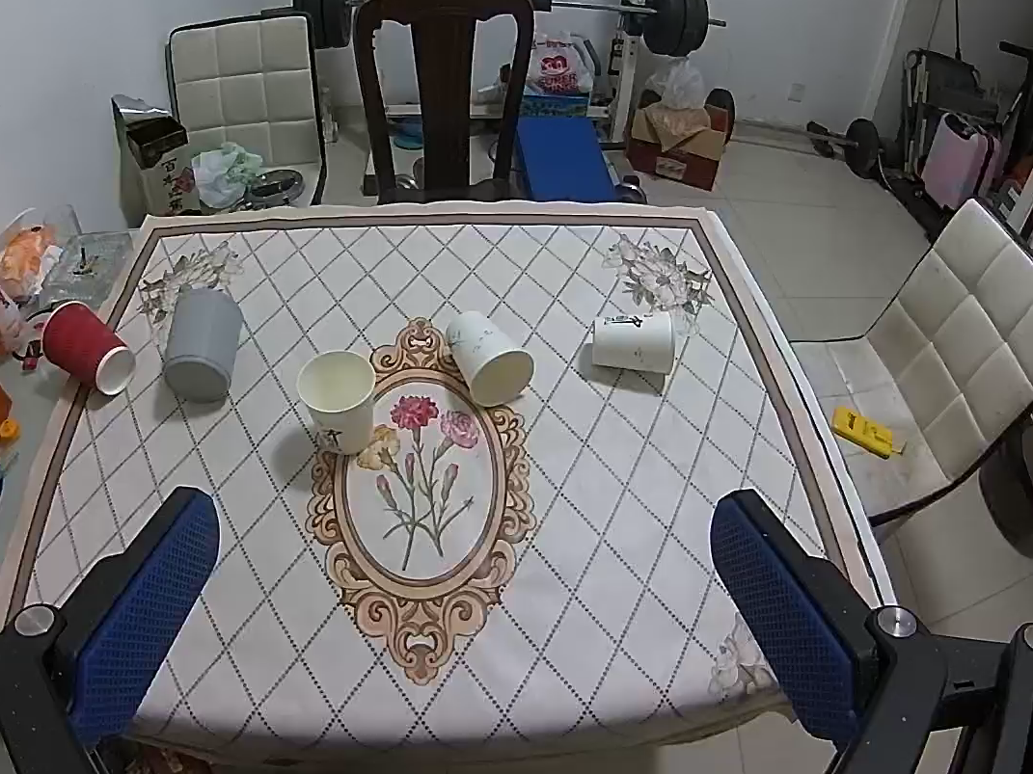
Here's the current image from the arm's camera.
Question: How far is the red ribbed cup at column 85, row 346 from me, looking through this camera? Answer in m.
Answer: 0.579 m

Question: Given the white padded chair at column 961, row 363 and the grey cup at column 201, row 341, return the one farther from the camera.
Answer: the white padded chair

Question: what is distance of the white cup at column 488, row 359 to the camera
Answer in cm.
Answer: 57.8 cm

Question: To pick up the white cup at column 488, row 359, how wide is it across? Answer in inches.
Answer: 2.4 in

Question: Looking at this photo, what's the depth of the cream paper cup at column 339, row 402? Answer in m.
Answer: 0.527 m

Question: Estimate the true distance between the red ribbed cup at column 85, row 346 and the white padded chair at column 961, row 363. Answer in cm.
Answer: 138.8 cm

